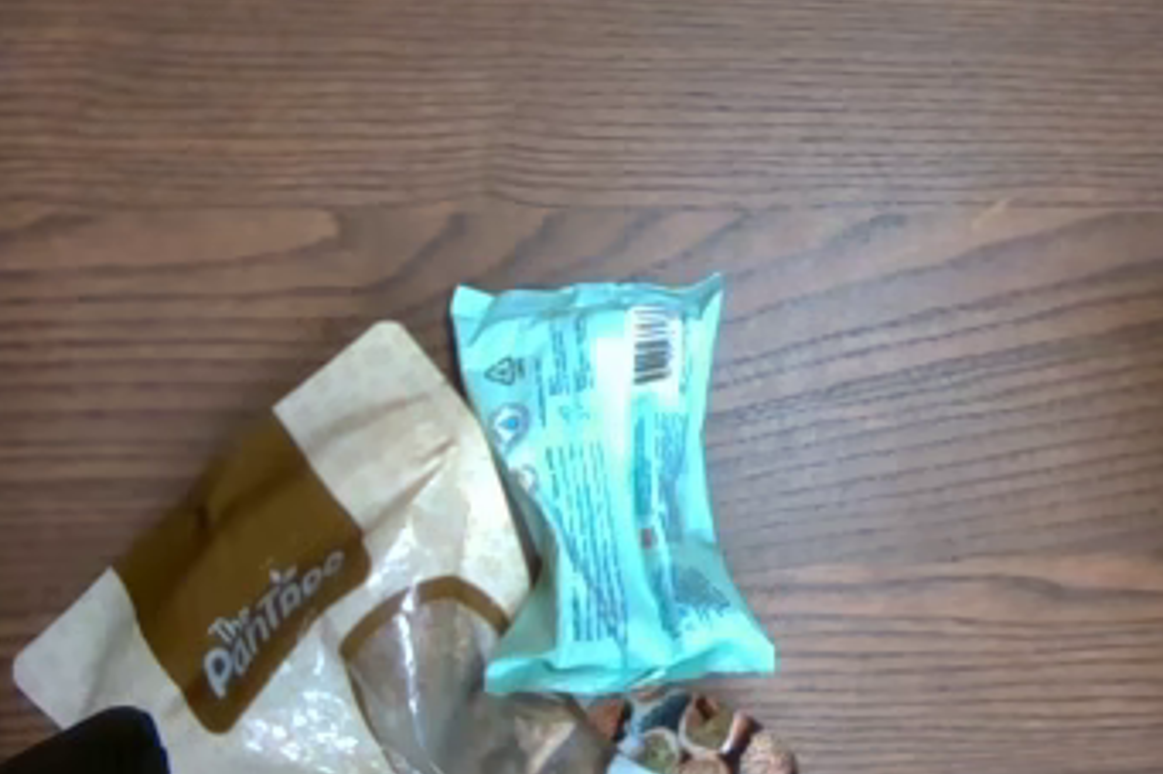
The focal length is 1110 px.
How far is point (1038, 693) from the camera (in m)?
0.376
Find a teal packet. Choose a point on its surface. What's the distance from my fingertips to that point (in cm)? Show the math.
Where the fingertips would meet: at (728, 773), depth: about 9.5 cm
Teal packet: at (584, 359), depth: about 33.5 cm
Ahead = object depth - fingertip depth = 33.5 - 9.5 = 24.0 cm
Right of the fingertips: about -4.6 cm
Down from the fingertips: about -4.0 cm
Straight-line distance = sqrt(ahead^2 + right^2 + down^2) = sqrt(24.0^2 + (-4.6)^2 + (-4.0)^2) = 24.8 cm
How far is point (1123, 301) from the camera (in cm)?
39.1
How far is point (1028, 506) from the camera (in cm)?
38.0
